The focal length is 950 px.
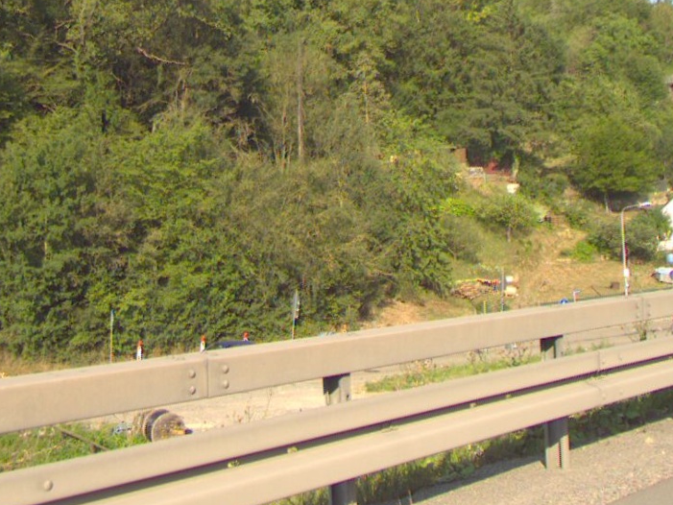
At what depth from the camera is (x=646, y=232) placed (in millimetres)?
81682

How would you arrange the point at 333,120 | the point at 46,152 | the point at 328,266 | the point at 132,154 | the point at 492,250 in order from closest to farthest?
the point at 46,152, the point at 132,154, the point at 328,266, the point at 333,120, the point at 492,250

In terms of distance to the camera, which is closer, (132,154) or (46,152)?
(46,152)

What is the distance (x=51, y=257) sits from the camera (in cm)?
4416

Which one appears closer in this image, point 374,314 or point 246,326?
point 246,326

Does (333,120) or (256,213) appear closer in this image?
(256,213)

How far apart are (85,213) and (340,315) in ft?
53.4

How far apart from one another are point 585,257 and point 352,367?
1562 inches

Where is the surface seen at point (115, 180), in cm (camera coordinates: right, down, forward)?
(-1106, -343, 4690)

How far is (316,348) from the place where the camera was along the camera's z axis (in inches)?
2044

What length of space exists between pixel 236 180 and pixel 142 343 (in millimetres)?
9469

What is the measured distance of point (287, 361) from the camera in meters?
49.7

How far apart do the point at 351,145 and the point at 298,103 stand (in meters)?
7.63

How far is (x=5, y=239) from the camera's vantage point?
142 ft

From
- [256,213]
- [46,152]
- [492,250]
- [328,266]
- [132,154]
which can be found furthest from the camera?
[492,250]

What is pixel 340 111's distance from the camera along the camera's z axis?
200 ft

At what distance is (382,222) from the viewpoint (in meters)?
58.3

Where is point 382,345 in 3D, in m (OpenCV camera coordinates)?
(2.35, 4.92, 54.87)

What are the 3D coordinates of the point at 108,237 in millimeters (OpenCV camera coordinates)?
(-11050, -632, 45640)

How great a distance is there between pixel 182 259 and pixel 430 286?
23.5 meters

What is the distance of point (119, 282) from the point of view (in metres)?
46.4

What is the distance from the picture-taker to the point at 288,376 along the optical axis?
45207mm

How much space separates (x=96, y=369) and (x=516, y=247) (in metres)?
43.5
